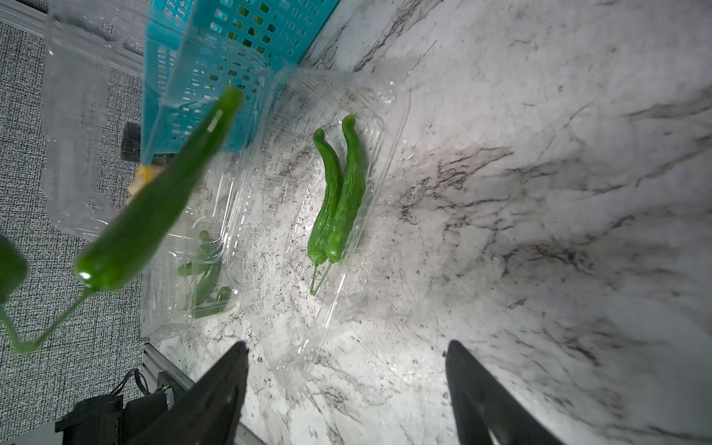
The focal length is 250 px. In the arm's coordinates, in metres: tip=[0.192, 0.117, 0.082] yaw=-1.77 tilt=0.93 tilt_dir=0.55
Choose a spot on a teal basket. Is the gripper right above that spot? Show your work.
Teal basket: pixel (216, 43)
Going straight down, the gripper lands at: (431, 323)
Error right in the image ≈ -0.137 m
Error up in the image ≈ 0.201 m
Image right, in the arm's axes = (cos(yaw), sin(yaw)) = (cos(-1.77), sin(-1.77)) = (-0.198, -0.980)
Image up, in the arm's axes = (-sin(yaw), cos(yaw)) = (0.980, -0.198)
Move = error right × image right + error up × image up = -0.137 × (-0.198, -0.980) + 0.201 × (0.980, -0.198) = (0.224, 0.094) m
Goal = tip + move = (0.192, 0.117) + (0.224, 0.094) = (0.416, 0.211) m
Distance to move = √(0.224² + 0.094²) = 0.243 m
Lined up (within 0.02 m)? 0.243 ≥ 0.02, so no
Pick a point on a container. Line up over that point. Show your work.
Container: pixel (312, 98)
Going straight down, the gripper lands at: (431, 323)
Error right in the image ≈ -0.114 m
Error up in the image ≈ 0.184 m
Image right, in the arm's axes = (cos(yaw), sin(yaw)) = (cos(-1.77), sin(-1.77)) = (-0.198, -0.980)
Image up, in the arm's axes = (-sin(yaw), cos(yaw)) = (0.980, -0.198)
Move = error right × image right + error up × image up = -0.114 × (-0.198, -0.980) + 0.184 × (0.980, -0.198) = (0.203, 0.075) m
Goal = tip + move = (0.192, 0.117) + (0.203, 0.075) = (0.395, 0.192) m
Distance to move = √(0.203² + 0.075²) = 0.216 m
Already lined up (within 0.02 m)? 0.216 ≥ 0.02, so no
